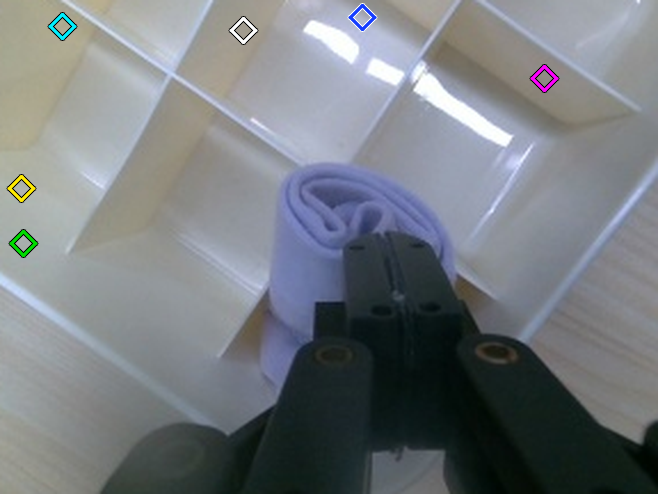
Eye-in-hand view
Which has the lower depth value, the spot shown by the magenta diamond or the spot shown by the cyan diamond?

the spot shown by the magenta diamond

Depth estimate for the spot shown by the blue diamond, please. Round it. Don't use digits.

eighteen centimetres

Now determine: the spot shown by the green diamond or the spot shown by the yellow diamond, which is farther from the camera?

the spot shown by the yellow diamond

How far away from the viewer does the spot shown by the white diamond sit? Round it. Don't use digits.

seventeen centimetres

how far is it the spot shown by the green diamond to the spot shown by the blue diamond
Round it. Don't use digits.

thirteen centimetres

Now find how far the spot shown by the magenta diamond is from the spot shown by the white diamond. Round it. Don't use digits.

ten centimetres

